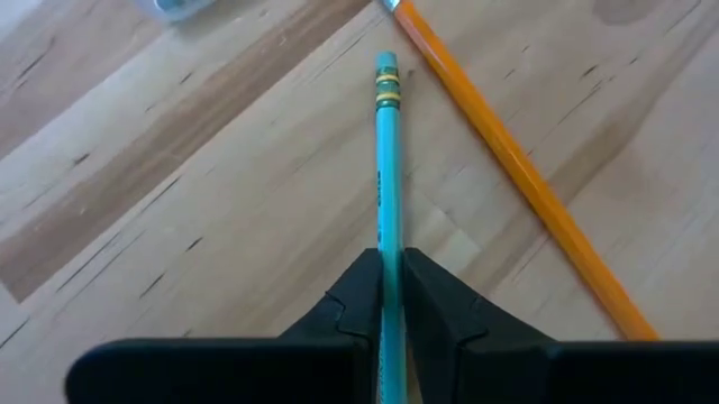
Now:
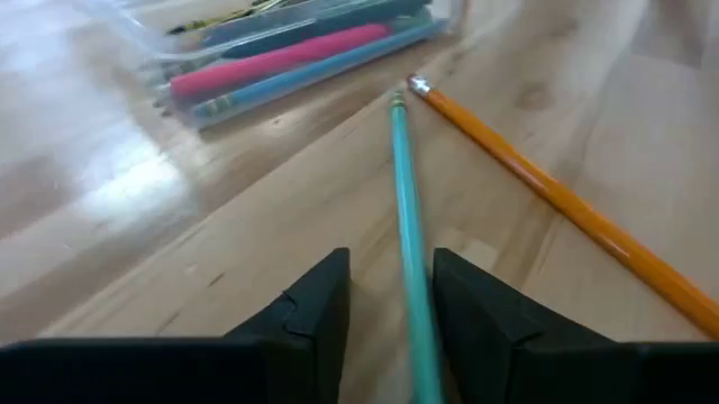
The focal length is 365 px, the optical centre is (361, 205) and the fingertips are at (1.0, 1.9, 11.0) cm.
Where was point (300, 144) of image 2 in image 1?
[286, 63]
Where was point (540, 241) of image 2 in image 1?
[523, 252]
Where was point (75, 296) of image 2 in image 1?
[71, 243]
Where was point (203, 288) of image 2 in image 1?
[184, 251]
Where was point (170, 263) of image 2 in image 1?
[150, 218]
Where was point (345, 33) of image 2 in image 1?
out of view
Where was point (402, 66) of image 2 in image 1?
out of view
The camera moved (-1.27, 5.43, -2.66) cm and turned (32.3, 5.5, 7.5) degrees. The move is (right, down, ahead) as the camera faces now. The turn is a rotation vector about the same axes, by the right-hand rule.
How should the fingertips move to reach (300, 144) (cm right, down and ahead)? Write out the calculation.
Same point in image 1: (286, 63)
Lens distortion: small
With the camera's turn undone = (286, 63) rotated by (-32.3, -5.5, -7.5) degrees = (248, 288)
Shift in y = 288 - 144 = 144 px
Pixels from centre = 288 - 205 = 83 px
Depth = (focal length * move down - pixels from centre * move ahead) / shift = (365 * 5.43 - 83 * (-2.66)) / 144 = (1981.95 - (-220.78)) / 144 = 2202.73 / 144 = 15.3 cm
Right of the camera = (x - centre x) * depth / focal length = (300 - 361) * 15.3 / 365 = -2.6 cm
Down from the camera = (y - centre y) * depth / focal length = (144 - 205) * 15.3 / 365 = -2.6 cm
From the fingertips = (right, down, depth) - fingertips = (-2.6, -2.6, 15.3) - (1.0, 1.9, 11.0) = (-3.6, -4.5, 4.3) cm
Between the fingers? no
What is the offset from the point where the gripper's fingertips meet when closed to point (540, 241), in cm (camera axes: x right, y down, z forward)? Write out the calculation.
Same point in image 1: (523, 252)
Lens distortion: small
With the camera's turn undone = (523, 252) rotated by (-32.3, -5.5, -7.5) degrees = (538, 470)
Shift in y = 470 - 241 = 229 px
Pixels from centre = 470 - 205 = 265 px
Depth = (focal length * move down - pixels from centre * move ahead) / shift = (365 * 5.43 - 265 * (-2.66)) / 229 = (1981.95 - (-704.9)) / 229 = 2686.85 / 229 = 11.7 cm
Right of the camera = (x - centre x) * depth / focal length = (540 - 361) * 11.7 / 365 = 5.7 cm
Down from the camera = (y - centre y) * depth / focal length = (241 - 205) * 11.7 / 365 = 1.2 cm
From the fingertips = (right, down, depth) - fingertips = (5.7, 1.2, 11.7) - (1.0, 1.9, 11.0) = (4.7, -0.7, 0.7) cm
Between the fingers? maybe
